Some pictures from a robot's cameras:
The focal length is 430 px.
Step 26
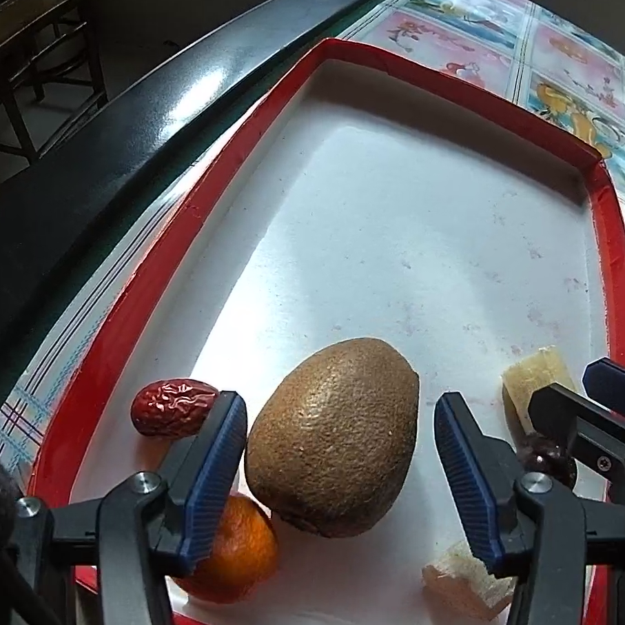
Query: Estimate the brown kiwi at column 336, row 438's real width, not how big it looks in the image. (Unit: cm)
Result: 4.4 cm
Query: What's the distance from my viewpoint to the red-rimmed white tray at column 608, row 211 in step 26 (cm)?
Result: Depth: 21.7 cm.
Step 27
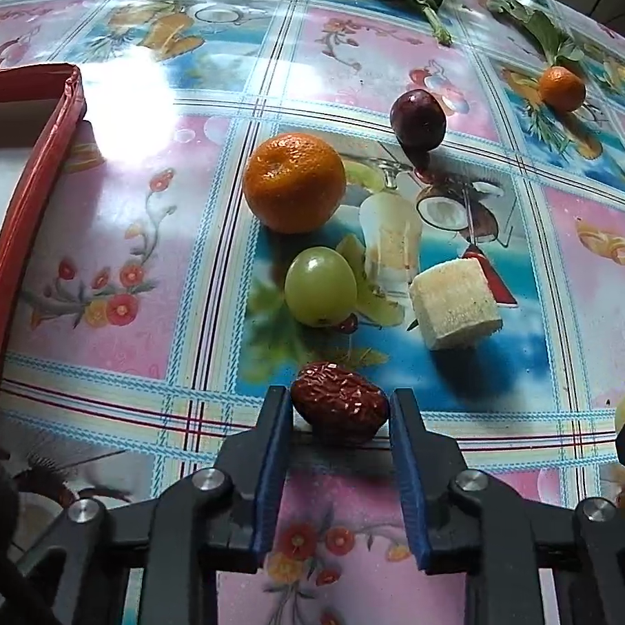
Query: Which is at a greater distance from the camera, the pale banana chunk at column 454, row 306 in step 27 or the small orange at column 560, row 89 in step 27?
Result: The small orange is further away.
